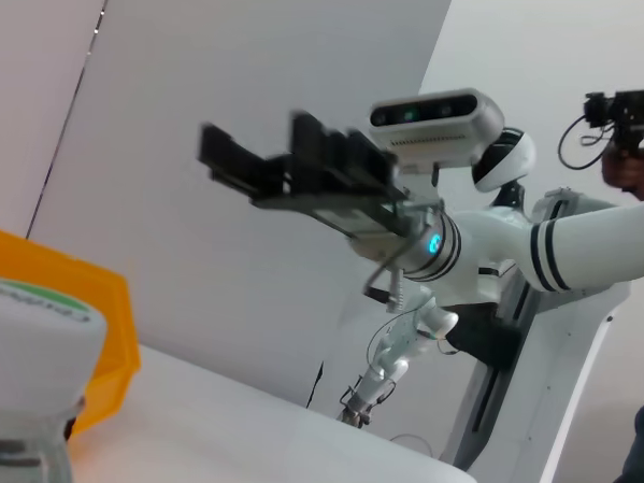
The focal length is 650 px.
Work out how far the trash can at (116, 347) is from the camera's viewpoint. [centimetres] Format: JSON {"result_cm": 50.1}
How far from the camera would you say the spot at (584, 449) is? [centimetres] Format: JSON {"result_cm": 267.0}
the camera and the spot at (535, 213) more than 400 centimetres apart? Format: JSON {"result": false}
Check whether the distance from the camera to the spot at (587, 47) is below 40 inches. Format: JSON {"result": false}
